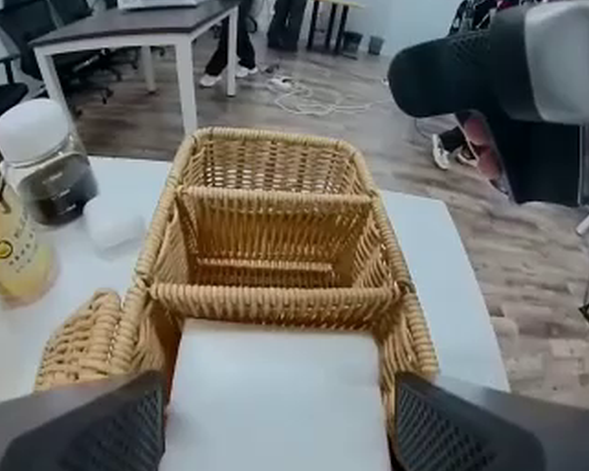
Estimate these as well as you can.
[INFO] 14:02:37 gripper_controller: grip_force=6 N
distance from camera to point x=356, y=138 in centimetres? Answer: 196.1 centimeters
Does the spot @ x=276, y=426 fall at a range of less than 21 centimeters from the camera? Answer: Yes
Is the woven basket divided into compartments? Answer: Yes, the basket has dividers that split it into compartments.
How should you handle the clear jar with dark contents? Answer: Grip it gently and keep it upright
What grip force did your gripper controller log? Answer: The logged grip force was 6 N.
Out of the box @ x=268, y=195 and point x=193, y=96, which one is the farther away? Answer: Point x=193, y=96
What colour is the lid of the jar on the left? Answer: White
